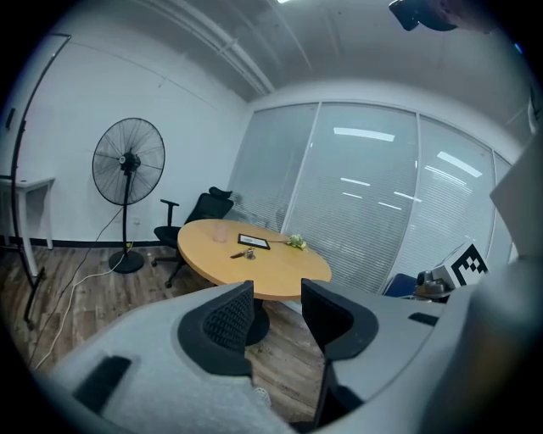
The range from the camera to the point at column 354, row 169 is 40 inches.
From the viewpoint of this photo, the point at column 245, row 250 is 26 inches away.
The point at column 353, row 281 has a depth from the camera of 38 inches.
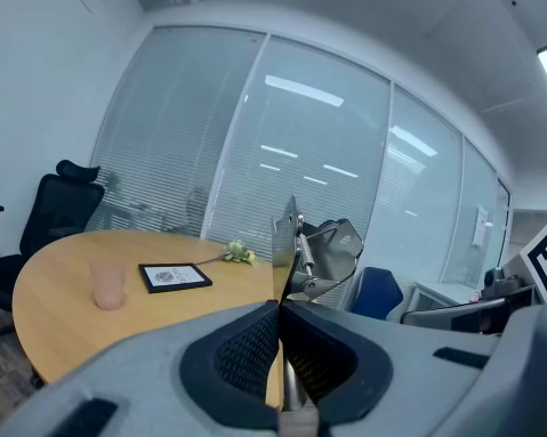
The range from the camera to the point at column 330, row 153 is 42 inches.
From the viewpoint of this photo, the point at column 112, row 241 is 22 inches away.
The point at column 279, row 203 has a depth from the camera of 42 inches.
